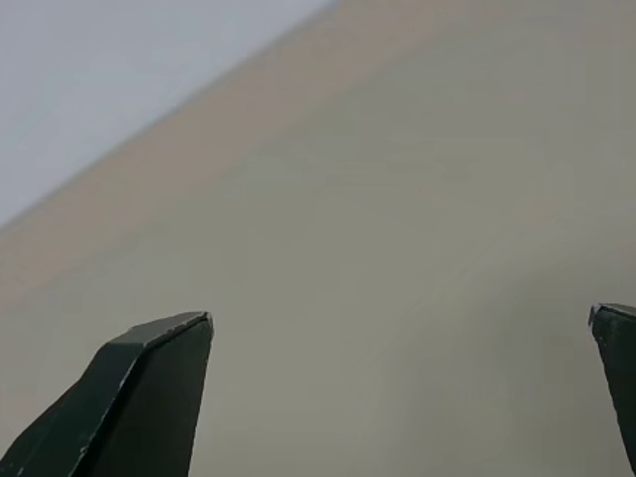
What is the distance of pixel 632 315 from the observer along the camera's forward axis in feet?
0.293

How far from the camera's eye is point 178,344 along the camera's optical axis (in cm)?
8.5

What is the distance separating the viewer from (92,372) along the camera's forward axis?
0.233 ft

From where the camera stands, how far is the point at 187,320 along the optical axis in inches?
3.68

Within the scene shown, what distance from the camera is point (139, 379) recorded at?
70mm

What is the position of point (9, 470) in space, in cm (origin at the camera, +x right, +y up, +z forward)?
(-3.2, -2.4, 5.9)

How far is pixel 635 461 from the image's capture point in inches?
3.34

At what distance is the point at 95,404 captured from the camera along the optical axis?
6.6cm

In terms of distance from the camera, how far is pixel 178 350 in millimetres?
85

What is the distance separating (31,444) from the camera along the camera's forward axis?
62 millimetres
